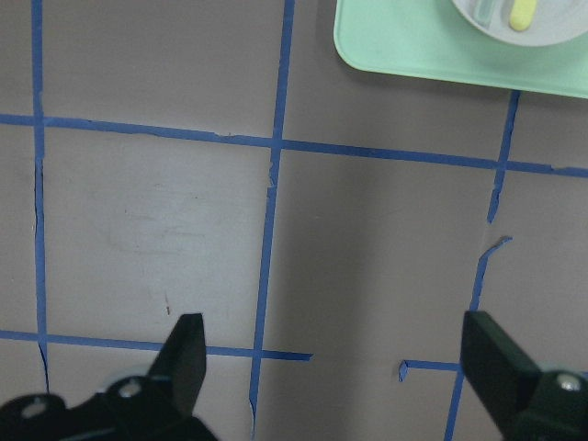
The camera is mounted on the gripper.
**Question:** Measure how far the plate at pixel <560, 20> sits above or below the gripper's centerline in the wrist view.
**Answer:** Target offset 174 mm up.

**Question:** gripper to the plate at pixel <560, 20>: go left or go right?
**Answer:** Right for the plate at pixel <560, 20>.

**Question:** how far in front of the tool tip is the plate at pixel <560, 20>, along the approach
**Answer:** Something like 305 mm.

